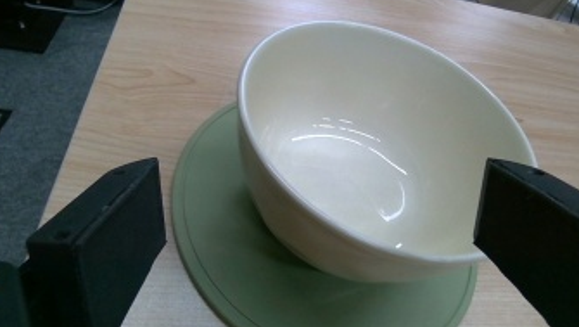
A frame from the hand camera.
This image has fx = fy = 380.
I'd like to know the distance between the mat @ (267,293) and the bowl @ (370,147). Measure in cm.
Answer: Roughly 9.3 cm.
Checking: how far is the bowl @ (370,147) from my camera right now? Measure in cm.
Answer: Approximately 20.1 cm.
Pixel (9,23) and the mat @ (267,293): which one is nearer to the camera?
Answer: The mat @ (267,293) is nearer the lens.
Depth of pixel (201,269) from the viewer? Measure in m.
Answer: Around 0.156 m.
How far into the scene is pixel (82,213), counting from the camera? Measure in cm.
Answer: The depth is 6.9 cm.
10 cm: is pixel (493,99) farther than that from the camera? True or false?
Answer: true
